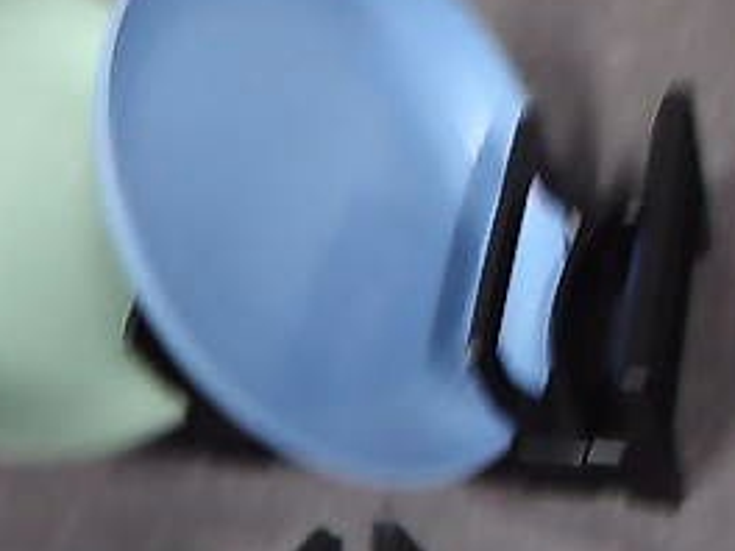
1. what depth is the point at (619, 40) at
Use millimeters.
543 mm
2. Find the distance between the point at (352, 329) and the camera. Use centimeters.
41.6 cm
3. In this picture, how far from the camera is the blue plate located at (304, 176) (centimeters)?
42.2 cm
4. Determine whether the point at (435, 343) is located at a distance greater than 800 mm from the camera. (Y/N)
N
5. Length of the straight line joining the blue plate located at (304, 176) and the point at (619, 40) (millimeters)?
190 mm
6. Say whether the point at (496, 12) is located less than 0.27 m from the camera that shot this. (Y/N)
N
